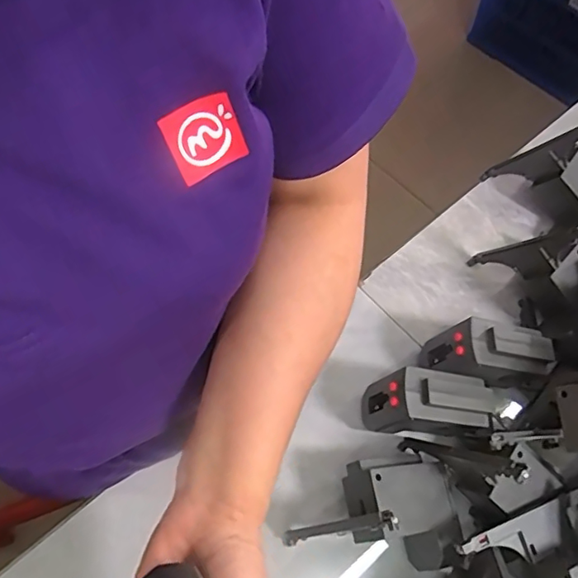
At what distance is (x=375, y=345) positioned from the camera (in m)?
0.51

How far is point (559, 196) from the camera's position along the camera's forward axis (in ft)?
1.77

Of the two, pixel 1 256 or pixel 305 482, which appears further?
pixel 305 482

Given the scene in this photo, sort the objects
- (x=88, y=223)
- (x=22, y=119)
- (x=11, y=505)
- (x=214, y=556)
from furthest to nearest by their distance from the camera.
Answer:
(x=11, y=505) → (x=214, y=556) → (x=88, y=223) → (x=22, y=119)

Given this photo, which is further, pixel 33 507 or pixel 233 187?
pixel 33 507

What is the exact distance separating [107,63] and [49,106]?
2.3cm

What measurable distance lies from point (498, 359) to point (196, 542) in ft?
0.88

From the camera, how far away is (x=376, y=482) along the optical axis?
1.285 ft

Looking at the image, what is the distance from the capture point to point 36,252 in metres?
0.19

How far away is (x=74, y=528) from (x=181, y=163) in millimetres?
363

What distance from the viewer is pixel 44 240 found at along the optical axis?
0.632 feet

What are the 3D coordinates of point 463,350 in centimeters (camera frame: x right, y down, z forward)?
(14.1, 5.0, 43.1)

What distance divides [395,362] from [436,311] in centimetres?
6.7

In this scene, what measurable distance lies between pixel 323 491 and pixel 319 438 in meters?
0.04

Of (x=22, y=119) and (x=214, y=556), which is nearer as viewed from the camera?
(x=22, y=119)

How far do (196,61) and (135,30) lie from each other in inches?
0.86

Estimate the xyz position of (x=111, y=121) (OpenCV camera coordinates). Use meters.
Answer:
(-0.060, -0.057, 0.182)

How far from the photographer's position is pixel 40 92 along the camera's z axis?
6.58 inches

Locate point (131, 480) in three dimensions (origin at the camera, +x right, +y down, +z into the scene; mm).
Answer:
(-130, 158, 440)

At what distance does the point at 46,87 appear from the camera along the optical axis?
0.549 feet

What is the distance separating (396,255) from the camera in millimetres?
550

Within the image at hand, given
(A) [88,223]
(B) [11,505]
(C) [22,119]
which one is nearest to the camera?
(C) [22,119]

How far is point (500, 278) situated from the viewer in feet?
1.76
